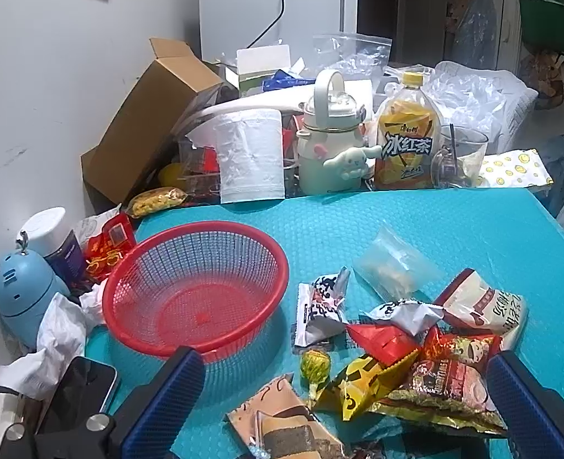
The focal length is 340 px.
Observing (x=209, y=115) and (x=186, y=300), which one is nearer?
(x=186, y=300)

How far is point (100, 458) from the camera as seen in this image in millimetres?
55

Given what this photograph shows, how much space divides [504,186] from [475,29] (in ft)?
6.247

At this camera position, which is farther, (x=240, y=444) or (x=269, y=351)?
(x=269, y=351)

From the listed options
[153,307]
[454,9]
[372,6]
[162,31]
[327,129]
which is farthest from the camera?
[372,6]

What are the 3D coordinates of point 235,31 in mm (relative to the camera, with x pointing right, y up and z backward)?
(-169, 620, -937)

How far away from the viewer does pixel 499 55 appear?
1.527m

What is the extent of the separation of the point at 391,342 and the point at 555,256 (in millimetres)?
306

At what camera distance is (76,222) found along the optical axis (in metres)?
0.476

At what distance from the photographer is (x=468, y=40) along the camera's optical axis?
1725 mm

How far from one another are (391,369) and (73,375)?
29.1 cm

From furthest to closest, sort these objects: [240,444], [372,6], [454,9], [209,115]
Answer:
[372,6]
[454,9]
[209,115]
[240,444]

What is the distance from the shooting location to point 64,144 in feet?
1.446

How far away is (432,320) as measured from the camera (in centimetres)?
24.7

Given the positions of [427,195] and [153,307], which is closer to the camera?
[153,307]

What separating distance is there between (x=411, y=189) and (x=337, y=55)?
1.269 feet

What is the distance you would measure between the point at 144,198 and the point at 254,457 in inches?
15.80

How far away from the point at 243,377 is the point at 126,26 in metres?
0.738

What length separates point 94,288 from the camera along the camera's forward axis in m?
0.326

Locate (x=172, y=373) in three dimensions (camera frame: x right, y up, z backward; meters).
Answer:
(-0.034, -0.041, -0.091)

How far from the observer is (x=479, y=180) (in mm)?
514

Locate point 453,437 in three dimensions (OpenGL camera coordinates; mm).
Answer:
(123, -157, -196)

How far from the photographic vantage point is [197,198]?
0.513 m
